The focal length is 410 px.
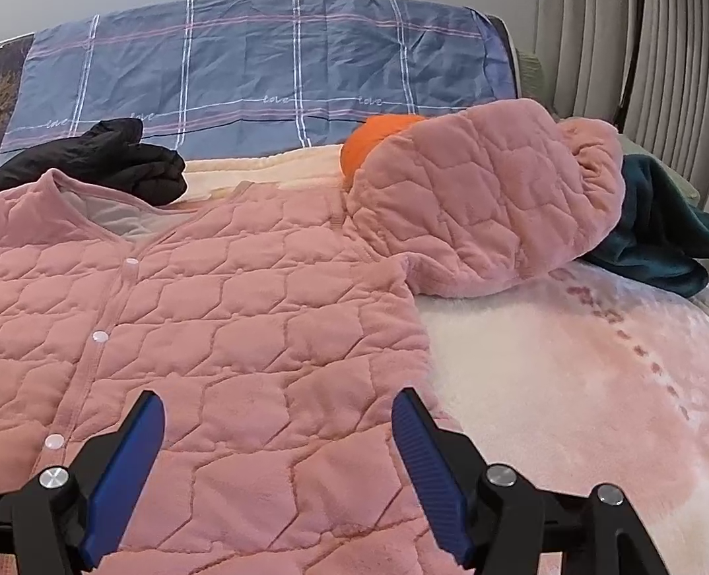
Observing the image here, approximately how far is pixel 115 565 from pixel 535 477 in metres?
0.220

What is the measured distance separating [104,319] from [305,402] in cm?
16.7

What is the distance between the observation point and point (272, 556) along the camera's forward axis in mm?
145

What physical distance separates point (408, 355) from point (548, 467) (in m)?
0.112

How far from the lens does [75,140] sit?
385 mm

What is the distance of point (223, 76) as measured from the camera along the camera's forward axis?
37.10 inches

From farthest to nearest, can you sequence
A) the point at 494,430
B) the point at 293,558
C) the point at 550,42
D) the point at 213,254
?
the point at 550,42 → the point at 213,254 → the point at 494,430 → the point at 293,558

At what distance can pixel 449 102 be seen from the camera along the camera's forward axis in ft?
3.450

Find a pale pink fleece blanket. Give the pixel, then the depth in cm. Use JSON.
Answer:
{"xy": [583, 357], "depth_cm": 26.9}

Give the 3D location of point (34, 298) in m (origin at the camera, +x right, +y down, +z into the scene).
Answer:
(-0.263, 0.009, 0.262)

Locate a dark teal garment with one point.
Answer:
(662, 239)

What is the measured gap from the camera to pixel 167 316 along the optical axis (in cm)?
27.2

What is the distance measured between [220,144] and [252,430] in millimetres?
843

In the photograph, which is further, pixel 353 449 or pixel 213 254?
pixel 213 254

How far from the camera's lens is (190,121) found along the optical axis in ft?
3.018

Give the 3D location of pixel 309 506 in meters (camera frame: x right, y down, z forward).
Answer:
(-0.017, 0.099, 0.165)

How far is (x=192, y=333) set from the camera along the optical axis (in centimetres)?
25.7

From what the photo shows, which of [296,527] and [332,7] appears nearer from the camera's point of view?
[296,527]

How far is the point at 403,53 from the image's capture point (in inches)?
40.55
